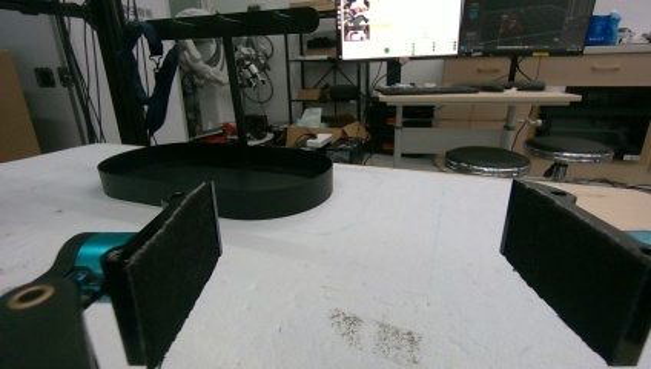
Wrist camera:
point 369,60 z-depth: 172.0cm.
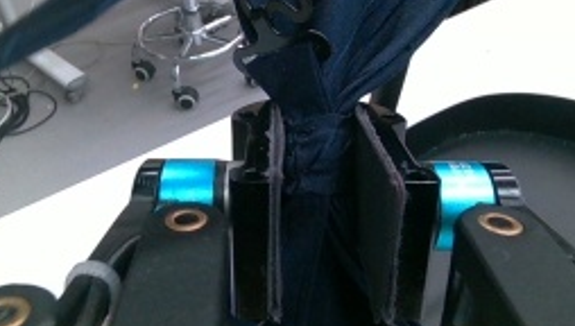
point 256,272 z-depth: 8.0cm.
